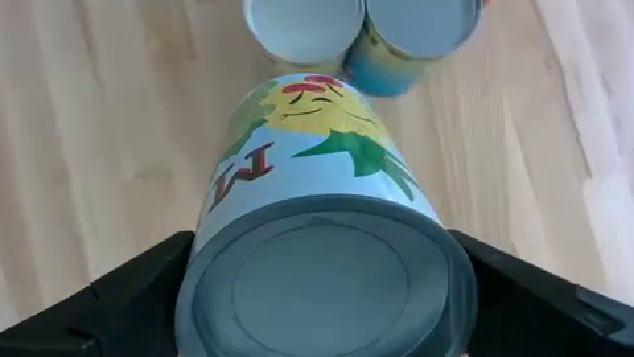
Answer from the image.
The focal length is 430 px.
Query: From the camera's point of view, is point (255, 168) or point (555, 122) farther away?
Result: Point (555, 122).
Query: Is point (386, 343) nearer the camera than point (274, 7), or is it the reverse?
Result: Point (386, 343).
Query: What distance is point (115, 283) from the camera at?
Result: 73 millimeters.
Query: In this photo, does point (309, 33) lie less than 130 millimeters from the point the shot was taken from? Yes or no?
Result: No.
